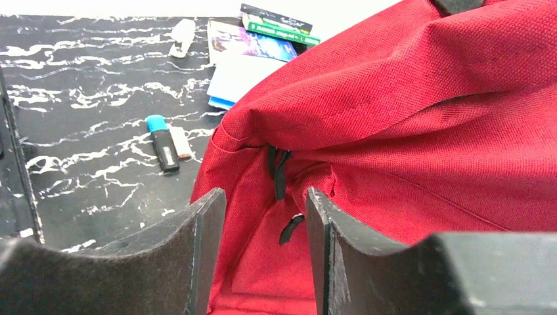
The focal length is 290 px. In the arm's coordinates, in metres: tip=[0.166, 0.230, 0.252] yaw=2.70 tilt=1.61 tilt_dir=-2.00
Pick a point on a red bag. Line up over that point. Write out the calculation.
Red bag: pixel (408, 111)
Spot straight below the gripper: (212, 313)
Offset right in the image ~ 0.059 m
Offset up in the image ~ 0.023 m
Image right, in the arm's axes = (cos(yaw), sin(yaw)) = (cos(2.70), sin(2.70)) = (-0.904, 0.427)
Image up, in the arm's axes = (-sin(yaw), cos(yaw)) = (-0.427, -0.904)
Move = offset right * image right + offset up * image up = 0.059 * (-0.904, 0.427) + 0.023 * (-0.427, -0.904) = (-0.063, 0.004) m
Target = tip + move = (0.166, 0.230) + (-0.063, 0.004) = (0.103, 0.234) m
Distance to move = sqrt((-0.063)**2 + 0.004**2) = 0.063 m
Lined up to begin with (within 0.02 m)? 0.063 >= 0.02, so no
